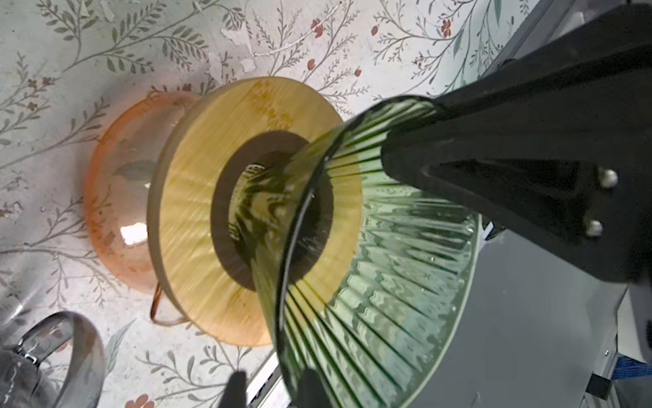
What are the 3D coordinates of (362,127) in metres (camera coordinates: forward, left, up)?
(0.143, -0.011, 0.023)

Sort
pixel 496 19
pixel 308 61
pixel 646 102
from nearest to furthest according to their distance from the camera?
pixel 646 102
pixel 308 61
pixel 496 19

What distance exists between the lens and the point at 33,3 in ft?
0.614

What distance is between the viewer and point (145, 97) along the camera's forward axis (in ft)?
0.761

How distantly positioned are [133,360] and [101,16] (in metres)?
0.175

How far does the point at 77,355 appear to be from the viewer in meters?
0.163

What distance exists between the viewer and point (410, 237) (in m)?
0.186

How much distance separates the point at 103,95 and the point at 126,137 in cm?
2.4

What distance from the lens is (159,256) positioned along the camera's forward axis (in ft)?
0.496

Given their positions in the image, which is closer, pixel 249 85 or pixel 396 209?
pixel 249 85

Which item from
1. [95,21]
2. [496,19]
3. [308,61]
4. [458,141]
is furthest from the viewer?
[496,19]

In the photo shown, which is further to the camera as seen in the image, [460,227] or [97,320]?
[97,320]

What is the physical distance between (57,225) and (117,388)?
93mm

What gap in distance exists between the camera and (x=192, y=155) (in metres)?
0.152

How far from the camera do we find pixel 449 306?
183 mm

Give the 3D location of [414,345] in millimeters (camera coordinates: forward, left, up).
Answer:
(179, -31, -47)

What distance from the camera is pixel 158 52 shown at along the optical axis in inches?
9.15

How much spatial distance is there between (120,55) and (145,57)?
0.014m

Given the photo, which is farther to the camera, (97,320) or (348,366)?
(97,320)

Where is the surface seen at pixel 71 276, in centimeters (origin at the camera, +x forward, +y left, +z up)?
(22.1, 13.0, -3.4)

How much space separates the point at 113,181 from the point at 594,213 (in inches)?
7.97

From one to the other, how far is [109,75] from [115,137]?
0.031 metres

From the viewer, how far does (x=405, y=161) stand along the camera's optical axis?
15.4cm
